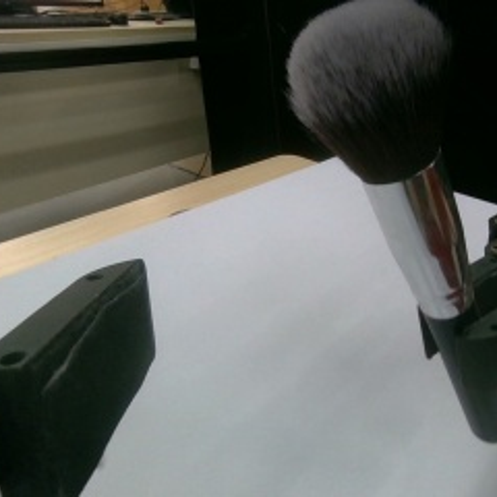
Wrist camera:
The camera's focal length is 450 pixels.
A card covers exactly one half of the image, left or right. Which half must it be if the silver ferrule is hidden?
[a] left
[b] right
[b] right

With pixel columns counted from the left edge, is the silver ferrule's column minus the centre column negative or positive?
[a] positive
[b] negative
[a] positive

